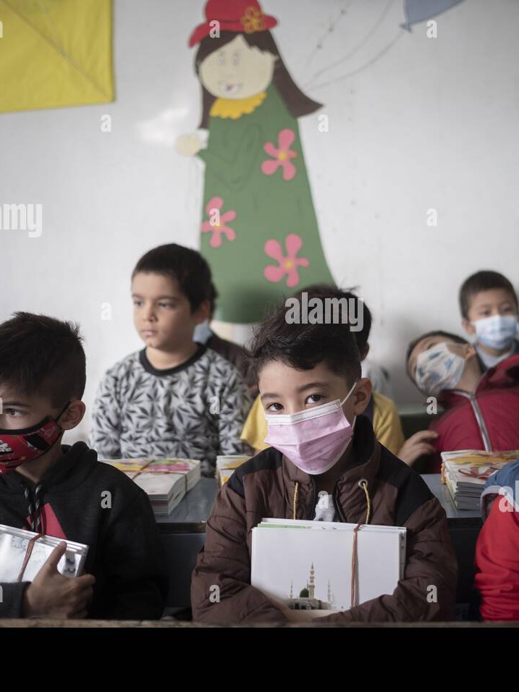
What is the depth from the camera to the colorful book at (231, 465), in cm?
133.7
